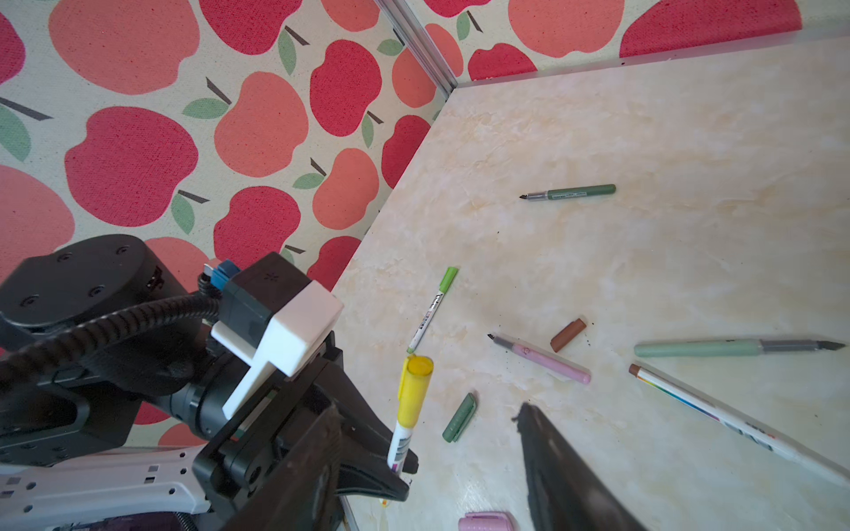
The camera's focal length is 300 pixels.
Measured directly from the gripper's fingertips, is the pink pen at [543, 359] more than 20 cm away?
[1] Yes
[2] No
1
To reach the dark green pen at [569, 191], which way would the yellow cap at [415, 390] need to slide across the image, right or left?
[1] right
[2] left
1
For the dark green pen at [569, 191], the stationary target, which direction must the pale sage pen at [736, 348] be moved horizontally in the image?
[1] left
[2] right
1
